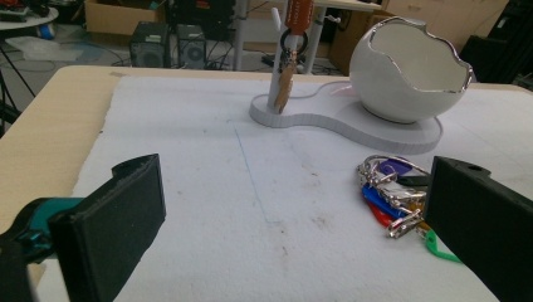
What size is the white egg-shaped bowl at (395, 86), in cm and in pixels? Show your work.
Actual span: about 12.5 cm
Edge pixels: (365, 33), (443, 111)
Span in pixels = sqrt((443 - 365)^2 + (111 - 33)^2) = 110 px
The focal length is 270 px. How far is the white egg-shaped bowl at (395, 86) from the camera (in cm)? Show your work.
Depth = focal length * actual span / span in pixels = 270 * 12.5 / 110 = 30.7 cm
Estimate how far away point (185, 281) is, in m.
0.161
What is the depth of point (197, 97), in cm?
34.2
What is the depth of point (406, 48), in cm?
36.1
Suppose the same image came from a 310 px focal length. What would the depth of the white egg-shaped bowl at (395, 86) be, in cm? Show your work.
Depth = focal length * actual span / span in pixels = 310 * 12.5 / 110 = 35.2 cm
